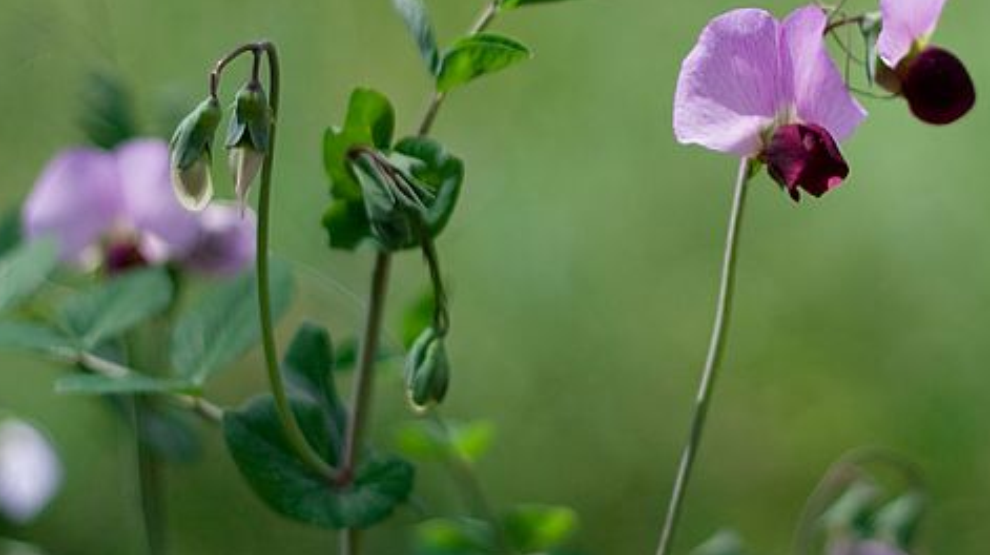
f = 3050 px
Q1. How much jaw opening does the pink petal @ [732, 85] require?
A: 3.9 inches B: 2.2 inches C: 1.2 inches D: 0.7 inches
A1. D: 0.7 inches

Q2. Sanity check: how long is the sweet pea flower @ [133, 213] really?
A: 1.2 inches B: 2.6 inches C: 1.8 inches
A2. A: 1.2 inches

